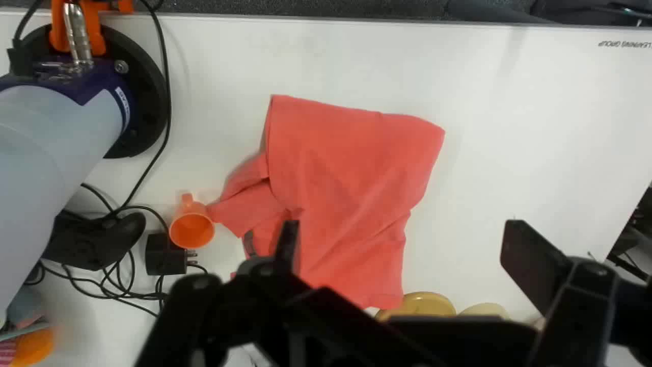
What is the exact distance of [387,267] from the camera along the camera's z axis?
1.984 feet

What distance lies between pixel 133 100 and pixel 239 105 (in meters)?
0.118

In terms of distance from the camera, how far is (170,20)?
1.340 feet

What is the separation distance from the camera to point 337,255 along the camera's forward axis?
58.1 centimetres

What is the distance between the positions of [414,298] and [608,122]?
41.8 cm

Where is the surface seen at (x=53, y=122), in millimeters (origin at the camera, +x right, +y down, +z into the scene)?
(-213, -48, 290)

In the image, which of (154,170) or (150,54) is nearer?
(150,54)

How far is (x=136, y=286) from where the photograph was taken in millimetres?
591

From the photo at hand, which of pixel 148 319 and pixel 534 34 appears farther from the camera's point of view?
pixel 148 319

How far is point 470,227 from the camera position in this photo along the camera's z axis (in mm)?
627

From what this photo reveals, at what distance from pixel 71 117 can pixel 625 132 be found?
70.9cm

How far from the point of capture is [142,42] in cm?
41.6

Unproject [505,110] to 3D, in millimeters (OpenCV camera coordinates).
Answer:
(245, -102, 517)

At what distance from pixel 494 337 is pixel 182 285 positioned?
0.273ft

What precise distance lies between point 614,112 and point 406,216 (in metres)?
0.334

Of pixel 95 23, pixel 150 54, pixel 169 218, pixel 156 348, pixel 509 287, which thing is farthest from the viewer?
pixel 509 287

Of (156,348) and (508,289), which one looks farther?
(508,289)

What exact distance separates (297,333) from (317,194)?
1.366ft

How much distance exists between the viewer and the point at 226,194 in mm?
519

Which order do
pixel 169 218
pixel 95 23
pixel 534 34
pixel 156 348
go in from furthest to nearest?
pixel 169 218
pixel 534 34
pixel 95 23
pixel 156 348

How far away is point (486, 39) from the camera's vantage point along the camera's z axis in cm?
46.2

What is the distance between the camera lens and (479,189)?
0.587m

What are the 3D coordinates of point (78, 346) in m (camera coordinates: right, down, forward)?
(-0.435, 0.283, 0.654)
